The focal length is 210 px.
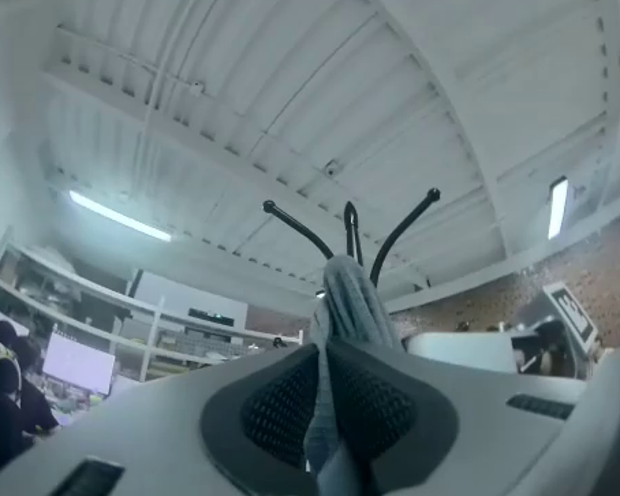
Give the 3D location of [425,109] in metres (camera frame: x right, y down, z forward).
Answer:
(0.801, -0.970, 1.145)

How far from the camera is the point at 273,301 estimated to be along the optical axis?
353.3cm

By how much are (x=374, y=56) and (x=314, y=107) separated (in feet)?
1.662

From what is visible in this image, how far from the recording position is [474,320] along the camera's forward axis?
256.2cm

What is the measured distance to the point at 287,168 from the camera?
1.675 m

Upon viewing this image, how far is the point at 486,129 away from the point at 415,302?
10.130 feet

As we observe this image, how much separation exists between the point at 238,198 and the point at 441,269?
325.0 cm

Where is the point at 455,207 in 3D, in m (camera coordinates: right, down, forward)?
(1.573, -0.441, 1.903)

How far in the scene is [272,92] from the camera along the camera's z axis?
114.1 cm

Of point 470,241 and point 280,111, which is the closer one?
point 280,111

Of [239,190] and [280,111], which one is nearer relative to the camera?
[280,111]

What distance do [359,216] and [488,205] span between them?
151.0 centimetres

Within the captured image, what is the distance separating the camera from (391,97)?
3.690 feet

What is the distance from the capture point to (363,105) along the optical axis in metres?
1.193

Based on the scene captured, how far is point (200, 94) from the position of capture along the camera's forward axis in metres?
1.104

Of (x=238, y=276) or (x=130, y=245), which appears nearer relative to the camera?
(x=130, y=245)

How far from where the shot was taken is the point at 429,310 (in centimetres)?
321.7

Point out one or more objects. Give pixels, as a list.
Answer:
- cloth (350, 293)
